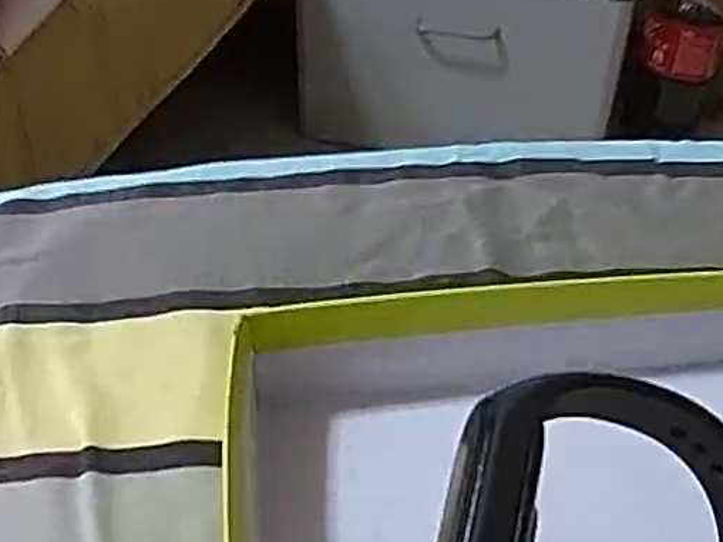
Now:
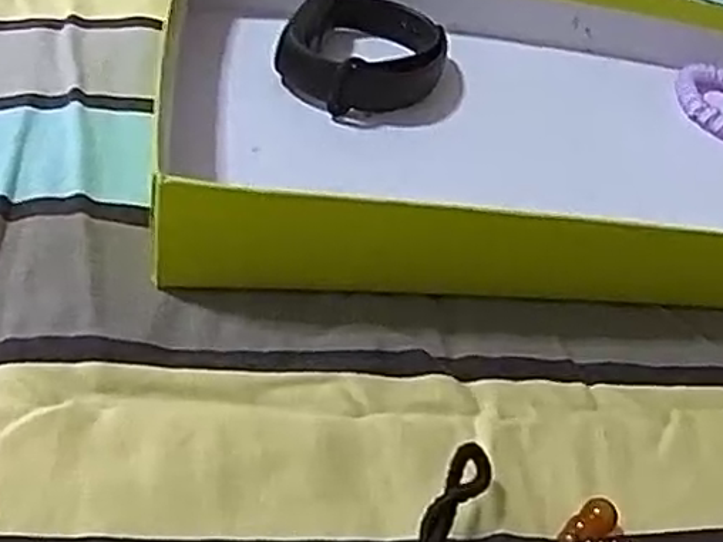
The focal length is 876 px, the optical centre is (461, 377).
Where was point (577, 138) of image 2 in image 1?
out of view
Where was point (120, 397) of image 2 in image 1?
out of view
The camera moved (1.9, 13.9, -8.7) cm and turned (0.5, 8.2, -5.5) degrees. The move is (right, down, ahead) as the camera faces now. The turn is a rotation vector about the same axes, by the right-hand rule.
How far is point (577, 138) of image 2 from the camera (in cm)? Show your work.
Same point in image 1: out of view, so can't triangulate
Estimated depth ≈ 29.6 cm
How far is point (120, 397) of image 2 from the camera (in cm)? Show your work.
Same point in image 1: out of view, so can't triangulate
Estimated depth ≈ 18.6 cm
